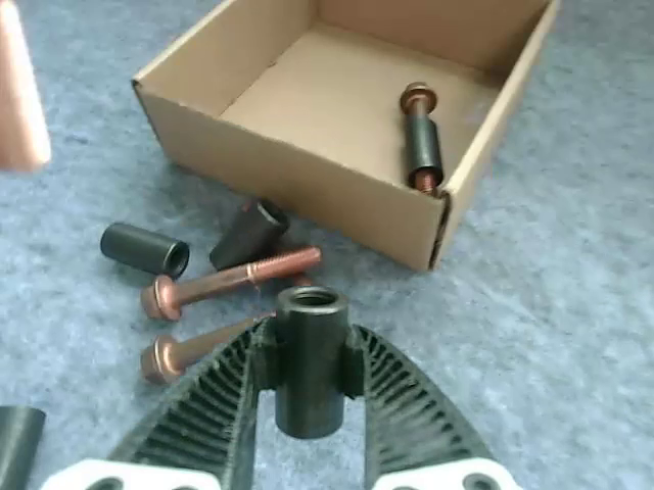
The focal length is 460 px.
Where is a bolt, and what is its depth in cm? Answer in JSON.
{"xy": [165, 298], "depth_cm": 18.6}
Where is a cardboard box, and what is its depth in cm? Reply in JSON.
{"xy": [271, 99], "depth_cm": 27.1}
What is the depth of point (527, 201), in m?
0.226
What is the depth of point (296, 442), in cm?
16.7
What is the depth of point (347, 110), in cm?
26.4
